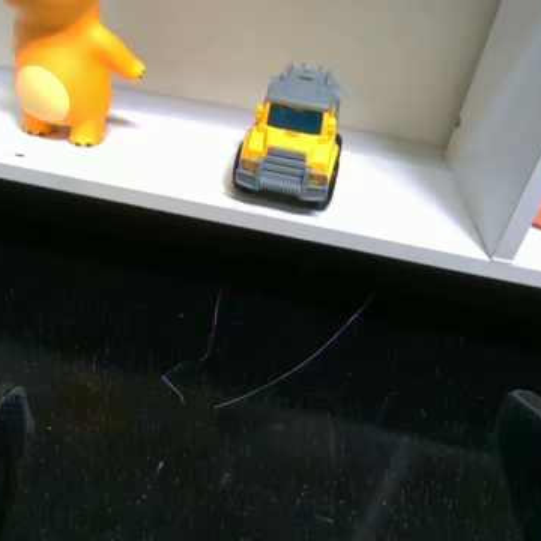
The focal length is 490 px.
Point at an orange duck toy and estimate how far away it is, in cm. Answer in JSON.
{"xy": [63, 68], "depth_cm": 30.8}
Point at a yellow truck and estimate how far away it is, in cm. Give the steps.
Pixel: (292, 139)
Edge pixels: (254, 122), (339, 145)
Size in the image = sqrt((339 - 254)^2 + (145 - 122)^2) = 88 px
Actual size ≈ 5.3 cm
Depth = focal length * actual size / size in the image = 490 * 5.3 / 88 = 29.5 cm
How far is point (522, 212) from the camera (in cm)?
27.1
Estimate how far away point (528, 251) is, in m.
0.30
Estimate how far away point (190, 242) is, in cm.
44.0
